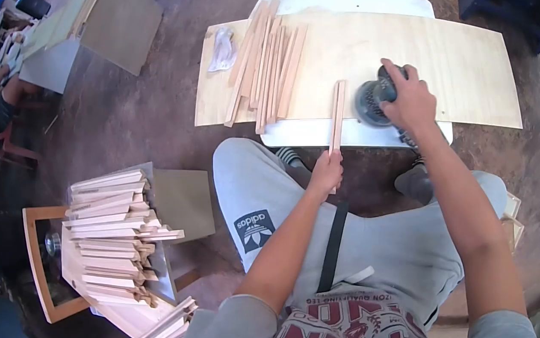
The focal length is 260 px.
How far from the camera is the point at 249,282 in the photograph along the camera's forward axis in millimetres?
393

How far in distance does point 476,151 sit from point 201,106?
3.663 ft

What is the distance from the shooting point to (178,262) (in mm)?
1188

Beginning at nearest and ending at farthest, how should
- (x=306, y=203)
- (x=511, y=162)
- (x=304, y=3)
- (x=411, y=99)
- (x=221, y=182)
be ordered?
(x=411, y=99)
(x=306, y=203)
(x=221, y=182)
(x=304, y=3)
(x=511, y=162)

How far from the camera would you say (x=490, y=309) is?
0.628 ft

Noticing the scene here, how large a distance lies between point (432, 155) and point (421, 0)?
1.960 ft

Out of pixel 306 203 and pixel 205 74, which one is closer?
pixel 306 203

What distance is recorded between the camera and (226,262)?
3.784 ft

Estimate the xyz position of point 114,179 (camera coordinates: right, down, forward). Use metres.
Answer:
(-0.488, 0.025, 0.712)

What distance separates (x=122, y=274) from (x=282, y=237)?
0.51 meters

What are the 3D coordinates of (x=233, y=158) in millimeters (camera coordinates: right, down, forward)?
(-82, -23, 580)

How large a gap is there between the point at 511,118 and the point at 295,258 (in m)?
0.71

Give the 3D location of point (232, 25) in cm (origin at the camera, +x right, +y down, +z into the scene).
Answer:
(-13.3, -44.6, 73.1)

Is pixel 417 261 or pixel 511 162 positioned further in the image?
pixel 511 162

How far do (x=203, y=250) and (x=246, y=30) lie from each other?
0.96 m

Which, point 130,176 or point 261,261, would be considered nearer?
point 261,261

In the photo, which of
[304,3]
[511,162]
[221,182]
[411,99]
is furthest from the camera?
[511,162]

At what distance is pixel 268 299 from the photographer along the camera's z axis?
1.239ft

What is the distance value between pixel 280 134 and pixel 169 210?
2.261 feet

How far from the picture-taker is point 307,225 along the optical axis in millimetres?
489

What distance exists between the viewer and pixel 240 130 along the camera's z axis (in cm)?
119.8

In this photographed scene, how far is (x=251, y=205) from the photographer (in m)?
0.55

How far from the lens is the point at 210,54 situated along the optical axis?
0.73 m
